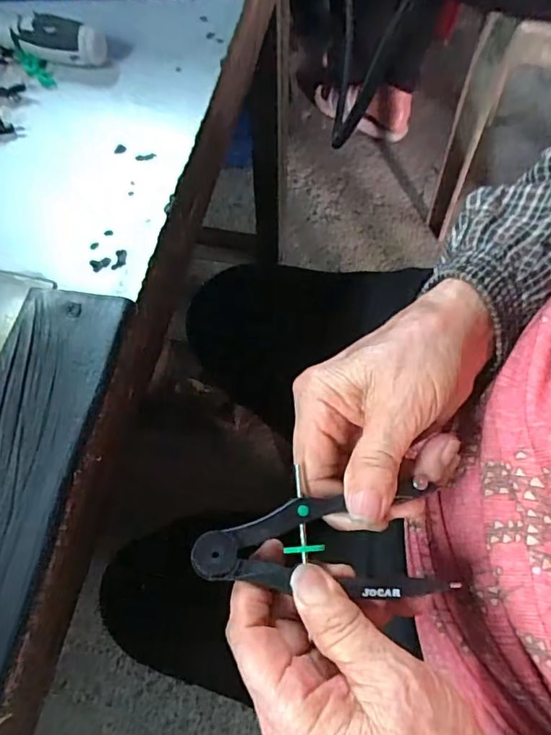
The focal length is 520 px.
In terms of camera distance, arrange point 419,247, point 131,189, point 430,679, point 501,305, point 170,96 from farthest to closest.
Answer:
point 419,247, point 170,96, point 131,189, point 501,305, point 430,679

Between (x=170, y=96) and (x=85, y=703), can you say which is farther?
(x=85, y=703)

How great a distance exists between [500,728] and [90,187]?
1.245 ft

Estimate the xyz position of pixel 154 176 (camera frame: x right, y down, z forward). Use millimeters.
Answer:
(-67, -105, 308)

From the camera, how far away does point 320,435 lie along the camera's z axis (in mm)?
234

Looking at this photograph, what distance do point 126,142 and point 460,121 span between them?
0.86 metres

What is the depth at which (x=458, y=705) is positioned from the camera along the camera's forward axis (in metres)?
0.18

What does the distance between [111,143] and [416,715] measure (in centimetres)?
32.7

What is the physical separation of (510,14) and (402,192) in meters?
0.43

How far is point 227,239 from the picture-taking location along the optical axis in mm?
877

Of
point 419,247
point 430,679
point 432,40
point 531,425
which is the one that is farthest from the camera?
point 432,40

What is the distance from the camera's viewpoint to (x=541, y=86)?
1.33 m

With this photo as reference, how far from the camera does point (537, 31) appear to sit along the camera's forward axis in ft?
2.67

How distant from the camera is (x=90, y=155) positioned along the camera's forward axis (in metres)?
0.32

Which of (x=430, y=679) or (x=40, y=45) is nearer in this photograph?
(x=430, y=679)

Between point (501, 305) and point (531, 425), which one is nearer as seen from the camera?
point (531, 425)

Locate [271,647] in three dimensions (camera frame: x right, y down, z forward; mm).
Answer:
(-1, 110, 192)

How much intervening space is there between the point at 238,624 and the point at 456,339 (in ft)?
0.51

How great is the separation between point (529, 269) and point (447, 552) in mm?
157

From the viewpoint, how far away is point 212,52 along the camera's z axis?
36.8 centimetres

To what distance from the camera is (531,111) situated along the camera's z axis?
4.472 feet

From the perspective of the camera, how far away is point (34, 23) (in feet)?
1.15

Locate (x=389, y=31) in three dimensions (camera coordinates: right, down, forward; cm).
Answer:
(25.9, -74.7, 126.4)
